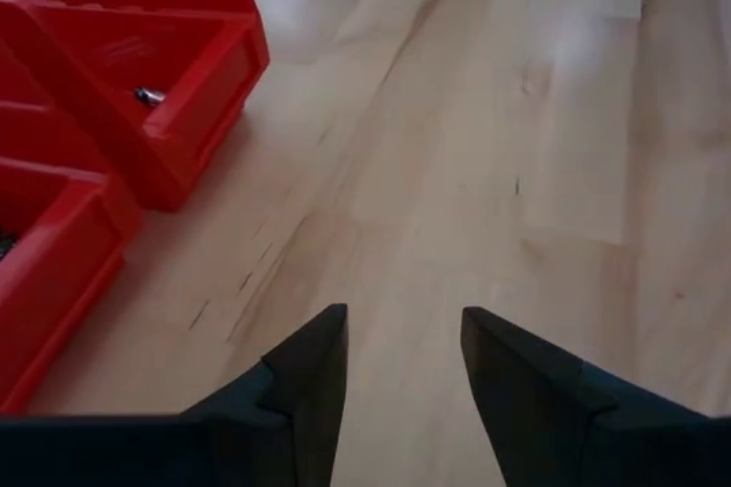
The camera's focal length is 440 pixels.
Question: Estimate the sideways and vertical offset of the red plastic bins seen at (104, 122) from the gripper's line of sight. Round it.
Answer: Left by 0.10 metres and up by 0.04 metres

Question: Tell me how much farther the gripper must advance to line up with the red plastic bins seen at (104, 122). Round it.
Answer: Approx. 0.06 metres

